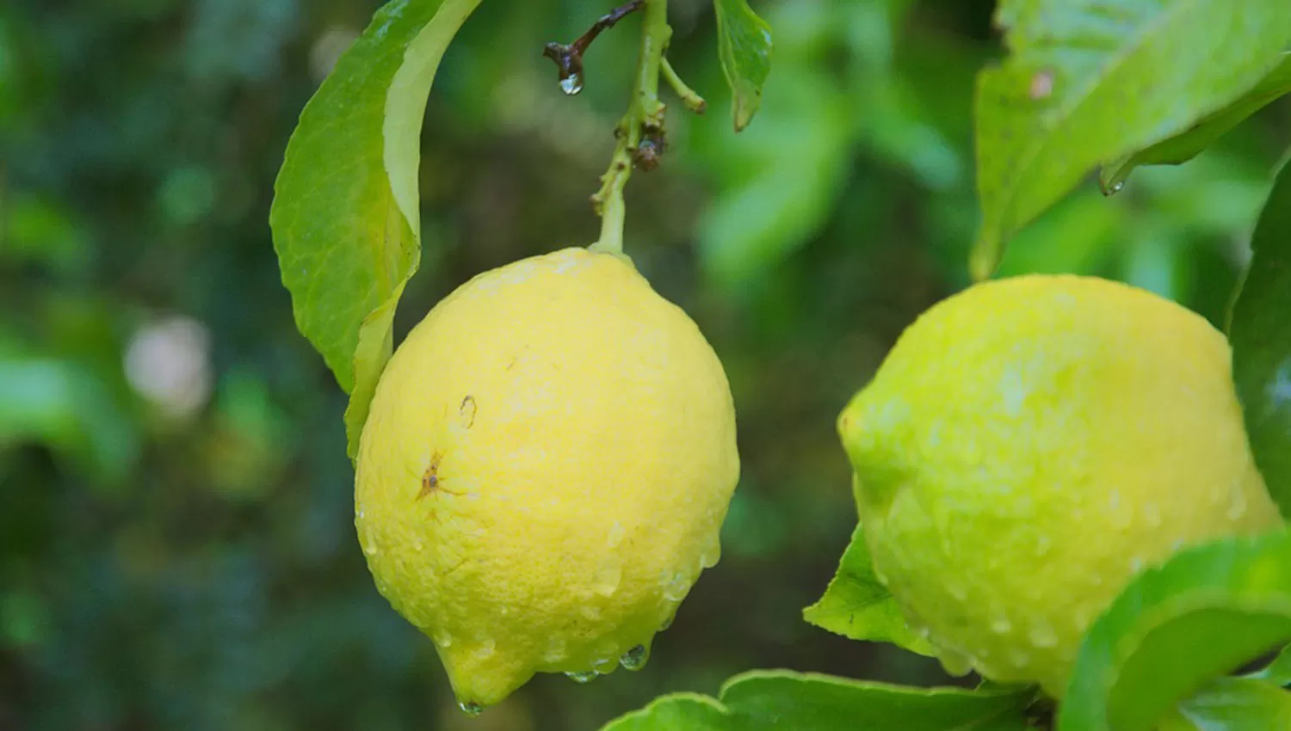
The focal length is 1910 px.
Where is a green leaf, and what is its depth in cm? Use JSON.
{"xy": [862, 604], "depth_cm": 38.4}
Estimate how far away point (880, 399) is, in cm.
33.3
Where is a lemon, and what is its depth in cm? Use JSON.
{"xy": [545, 469], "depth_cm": 33.5}
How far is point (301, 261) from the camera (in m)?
0.375
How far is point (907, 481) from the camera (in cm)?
32.7
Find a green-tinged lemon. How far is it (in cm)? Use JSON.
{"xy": [1045, 462], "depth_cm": 31.2}
